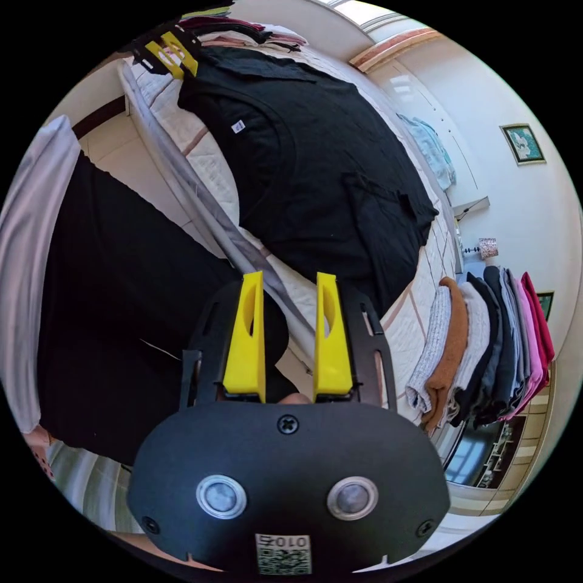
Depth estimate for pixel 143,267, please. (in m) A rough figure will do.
0.15 m
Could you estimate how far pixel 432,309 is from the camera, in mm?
423 mm
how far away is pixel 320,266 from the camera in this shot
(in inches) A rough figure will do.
9 in
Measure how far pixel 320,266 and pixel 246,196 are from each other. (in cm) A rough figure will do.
14 cm
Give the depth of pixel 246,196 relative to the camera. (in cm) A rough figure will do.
20 cm
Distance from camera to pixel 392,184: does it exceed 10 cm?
yes
